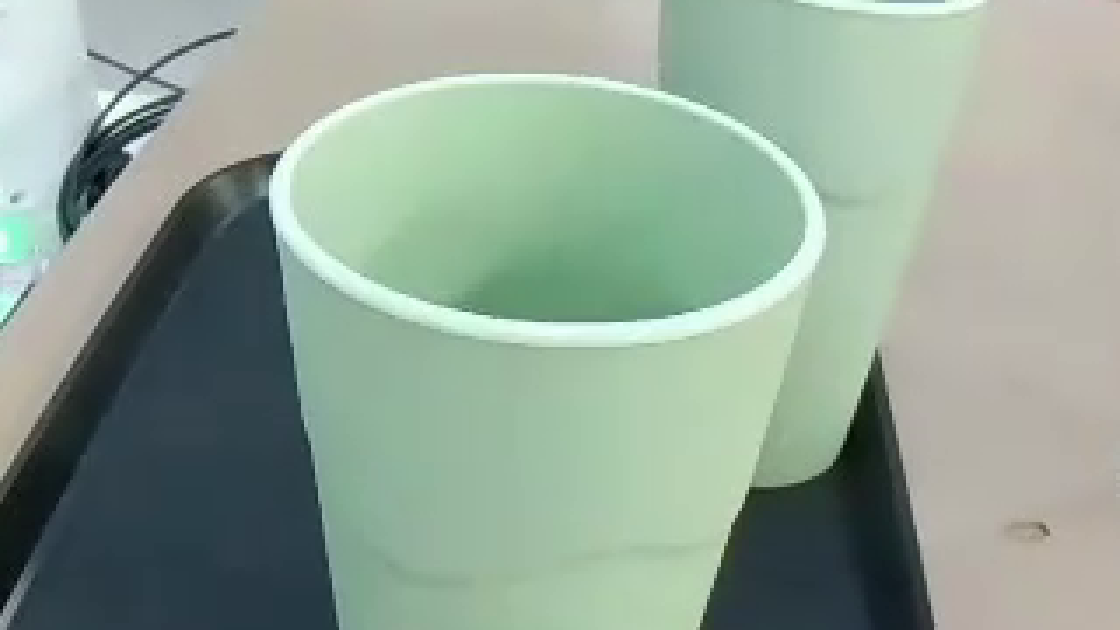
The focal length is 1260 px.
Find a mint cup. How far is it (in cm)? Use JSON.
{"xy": [547, 274], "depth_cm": 24.6}
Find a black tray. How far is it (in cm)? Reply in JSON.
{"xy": [141, 575], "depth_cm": 34.0}
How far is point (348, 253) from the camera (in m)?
0.22
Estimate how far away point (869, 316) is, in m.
0.34
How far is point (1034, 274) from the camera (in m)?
0.49
